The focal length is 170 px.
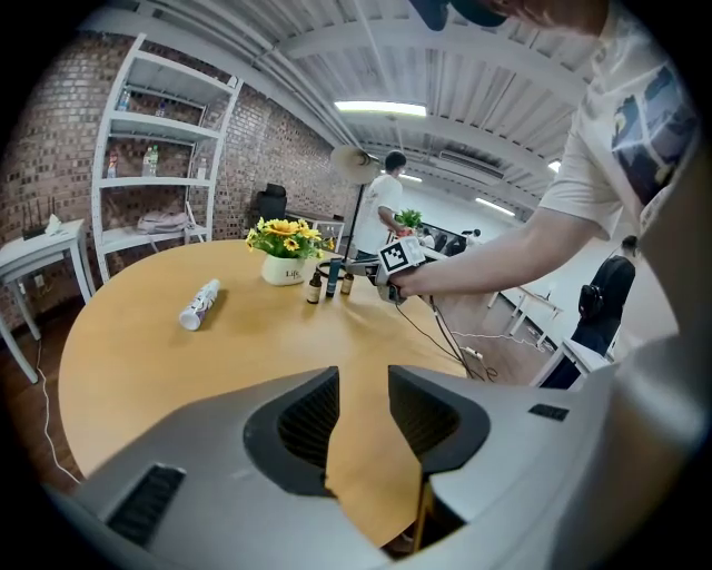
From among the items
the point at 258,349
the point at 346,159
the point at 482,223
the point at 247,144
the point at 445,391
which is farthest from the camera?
the point at 482,223

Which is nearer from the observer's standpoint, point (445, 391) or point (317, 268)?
point (445, 391)

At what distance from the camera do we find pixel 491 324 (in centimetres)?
242.6

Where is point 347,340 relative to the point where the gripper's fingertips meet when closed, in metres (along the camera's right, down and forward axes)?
(-0.032, 0.069, 0.219)

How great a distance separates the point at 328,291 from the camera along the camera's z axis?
455mm

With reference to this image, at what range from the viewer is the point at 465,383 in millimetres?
67

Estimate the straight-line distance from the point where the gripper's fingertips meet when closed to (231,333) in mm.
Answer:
276

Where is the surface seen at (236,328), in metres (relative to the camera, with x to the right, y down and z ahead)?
(-0.226, 0.091, 0.261)

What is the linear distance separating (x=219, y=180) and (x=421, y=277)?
97.76 inches

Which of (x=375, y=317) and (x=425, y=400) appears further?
(x=375, y=317)

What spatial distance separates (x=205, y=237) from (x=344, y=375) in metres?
2.42

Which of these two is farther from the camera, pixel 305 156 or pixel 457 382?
pixel 305 156

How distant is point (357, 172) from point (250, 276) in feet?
1.47

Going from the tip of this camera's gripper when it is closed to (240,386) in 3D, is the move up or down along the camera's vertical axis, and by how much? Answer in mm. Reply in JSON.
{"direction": "down", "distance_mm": 92}

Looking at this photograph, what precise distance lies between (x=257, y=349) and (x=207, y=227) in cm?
163.7

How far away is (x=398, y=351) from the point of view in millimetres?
335

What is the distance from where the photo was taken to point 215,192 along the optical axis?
5.019 ft

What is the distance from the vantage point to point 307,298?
40.6 cm

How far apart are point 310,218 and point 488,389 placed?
2872 mm

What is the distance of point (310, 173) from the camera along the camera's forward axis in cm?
299.7

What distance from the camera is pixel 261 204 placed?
6.544 feet

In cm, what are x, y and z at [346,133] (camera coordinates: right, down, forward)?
(-26.3, -294.9, 274.0)

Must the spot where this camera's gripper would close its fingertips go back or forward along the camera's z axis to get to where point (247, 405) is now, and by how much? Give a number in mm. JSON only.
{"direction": "back", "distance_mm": 51}

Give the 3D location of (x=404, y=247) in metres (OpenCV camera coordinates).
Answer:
(0.096, -0.068, 0.349)

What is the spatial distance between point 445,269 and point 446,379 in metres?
0.30

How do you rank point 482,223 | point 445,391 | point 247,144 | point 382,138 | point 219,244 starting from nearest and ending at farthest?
1. point 445,391
2. point 219,244
3. point 247,144
4. point 382,138
5. point 482,223

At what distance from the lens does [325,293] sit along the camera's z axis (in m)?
0.48
